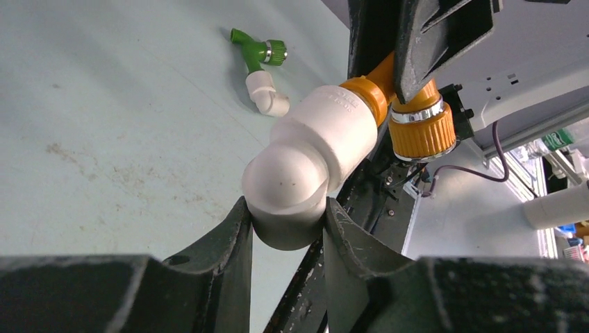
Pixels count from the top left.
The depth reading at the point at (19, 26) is 303 millimeters.
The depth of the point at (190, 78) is 389 millimeters.
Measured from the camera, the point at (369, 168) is 489 millimeters away.
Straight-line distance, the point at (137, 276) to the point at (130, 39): 413 millimeters.
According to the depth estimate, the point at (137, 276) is 38 millimeters from the camera.
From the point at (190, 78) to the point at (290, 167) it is 335 millimeters.
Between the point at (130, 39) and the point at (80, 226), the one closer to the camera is the point at (80, 226).
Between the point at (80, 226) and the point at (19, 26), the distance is 222 millimeters.
